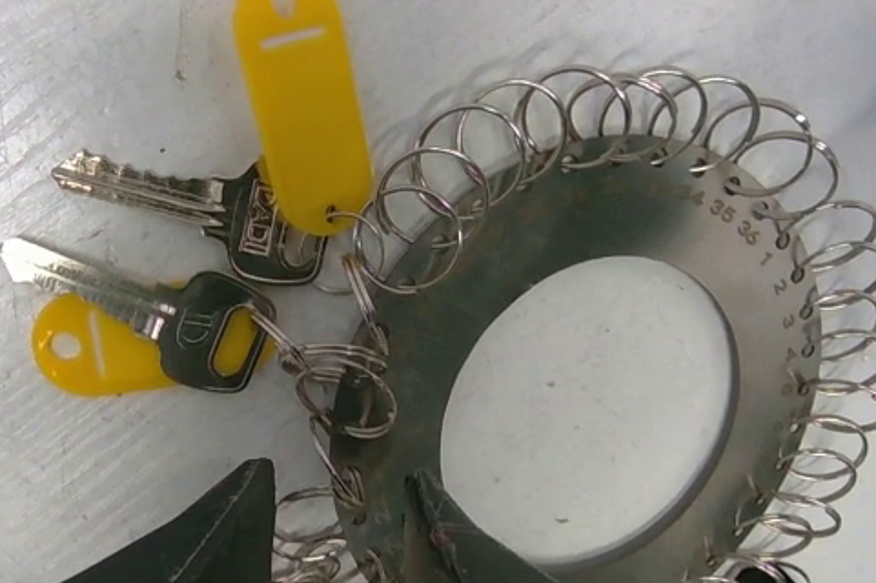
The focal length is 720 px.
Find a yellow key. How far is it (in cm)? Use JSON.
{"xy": [288, 30], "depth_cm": 13.0}
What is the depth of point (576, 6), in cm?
14.8
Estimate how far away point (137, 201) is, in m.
0.137
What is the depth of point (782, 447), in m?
0.205
